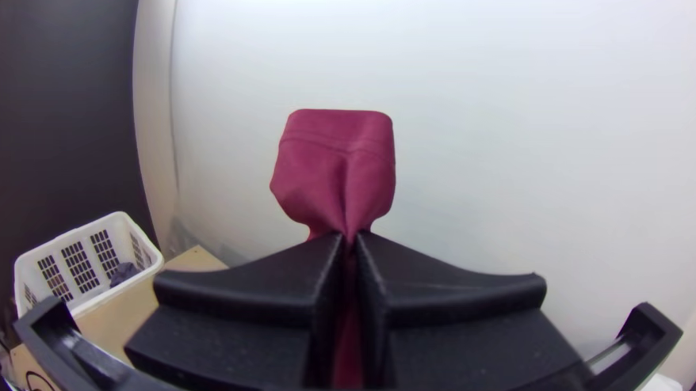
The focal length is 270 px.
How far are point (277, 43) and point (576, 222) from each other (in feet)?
2.286

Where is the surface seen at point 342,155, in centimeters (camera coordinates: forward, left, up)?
(11.1, 0.2, 1.6)

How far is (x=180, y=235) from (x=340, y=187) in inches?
51.03

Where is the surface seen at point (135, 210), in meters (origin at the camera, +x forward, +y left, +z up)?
(1.304, 1.311, -0.139)

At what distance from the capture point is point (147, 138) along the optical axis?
3.455ft

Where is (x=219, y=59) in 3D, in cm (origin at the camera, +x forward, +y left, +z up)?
(61.5, 35.6, 36.1)

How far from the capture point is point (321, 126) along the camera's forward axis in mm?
116

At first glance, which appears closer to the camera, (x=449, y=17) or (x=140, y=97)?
(x=449, y=17)

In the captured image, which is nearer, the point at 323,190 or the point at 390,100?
the point at 323,190

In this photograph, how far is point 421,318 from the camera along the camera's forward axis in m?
0.039

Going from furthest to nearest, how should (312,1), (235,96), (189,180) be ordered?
(189,180), (235,96), (312,1)

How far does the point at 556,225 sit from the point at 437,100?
30.9 centimetres

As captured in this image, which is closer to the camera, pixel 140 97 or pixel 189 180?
pixel 189 180

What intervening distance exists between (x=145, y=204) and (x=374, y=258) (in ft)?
5.933

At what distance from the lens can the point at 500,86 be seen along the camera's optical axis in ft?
1.141

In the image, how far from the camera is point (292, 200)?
0.109 meters

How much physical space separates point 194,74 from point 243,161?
13.78 inches

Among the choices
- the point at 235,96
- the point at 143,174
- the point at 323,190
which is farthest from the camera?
the point at 143,174

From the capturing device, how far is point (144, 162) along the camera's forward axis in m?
1.162

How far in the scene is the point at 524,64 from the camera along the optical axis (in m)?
0.315

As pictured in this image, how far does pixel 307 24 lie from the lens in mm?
462

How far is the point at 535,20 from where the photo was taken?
27.4cm

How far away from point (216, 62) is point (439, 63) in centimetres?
59.0
